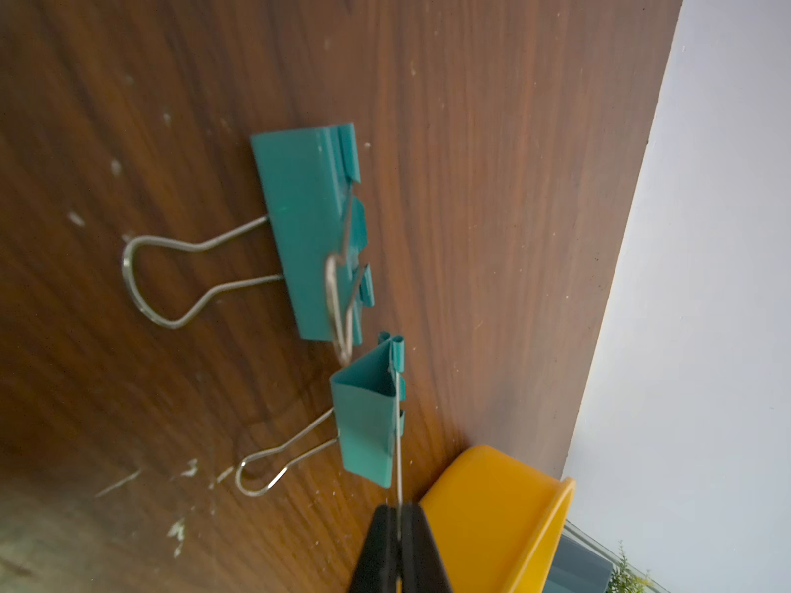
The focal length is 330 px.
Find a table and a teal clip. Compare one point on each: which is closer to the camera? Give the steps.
Table: pixel (510, 205), depth ≈ 18.3 cm
Teal clip: pixel (365, 422), depth ≈ 10.8 cm
Comparison: 10.8 < 18.3
Closer to the camera: teal clip
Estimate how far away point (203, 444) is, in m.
0.094
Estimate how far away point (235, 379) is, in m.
0.095
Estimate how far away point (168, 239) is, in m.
0.073
